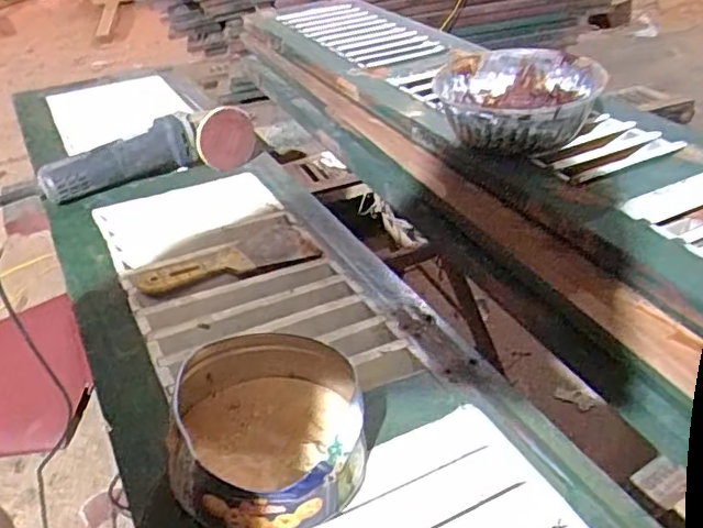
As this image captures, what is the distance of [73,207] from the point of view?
0.867m

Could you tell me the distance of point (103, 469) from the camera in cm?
154.2

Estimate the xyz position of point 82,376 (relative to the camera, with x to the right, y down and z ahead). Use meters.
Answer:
(-0.715, 0.300, 1.746)

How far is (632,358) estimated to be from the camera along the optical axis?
628 mm

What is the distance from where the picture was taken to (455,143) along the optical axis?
929 millimetres

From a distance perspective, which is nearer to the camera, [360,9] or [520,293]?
[520,293]

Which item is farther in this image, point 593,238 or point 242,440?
point 593,238

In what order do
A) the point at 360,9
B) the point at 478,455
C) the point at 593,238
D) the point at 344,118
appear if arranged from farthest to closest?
the point at 360,9
the point at 344,118
the point at 593,238
the point at 478,455

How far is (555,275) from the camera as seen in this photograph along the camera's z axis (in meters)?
0.708

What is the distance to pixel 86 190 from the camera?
2.857 feet

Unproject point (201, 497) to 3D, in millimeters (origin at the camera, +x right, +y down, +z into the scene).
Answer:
(-101, 157, 441)

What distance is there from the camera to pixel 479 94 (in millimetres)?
961

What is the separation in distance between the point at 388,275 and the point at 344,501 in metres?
0.314

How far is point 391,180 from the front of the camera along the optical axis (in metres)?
0.988

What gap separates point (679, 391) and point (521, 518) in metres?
0.219

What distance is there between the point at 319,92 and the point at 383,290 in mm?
653

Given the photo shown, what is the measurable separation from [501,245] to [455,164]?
0.171m

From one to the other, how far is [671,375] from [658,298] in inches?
3.29

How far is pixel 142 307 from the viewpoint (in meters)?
0.679

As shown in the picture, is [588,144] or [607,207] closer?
[607,207]

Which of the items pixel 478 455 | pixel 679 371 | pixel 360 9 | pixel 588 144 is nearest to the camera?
pixel 478 455

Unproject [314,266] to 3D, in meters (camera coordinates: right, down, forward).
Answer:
(-0.042, 0.003, 0.744)

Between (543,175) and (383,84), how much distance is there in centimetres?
39.5
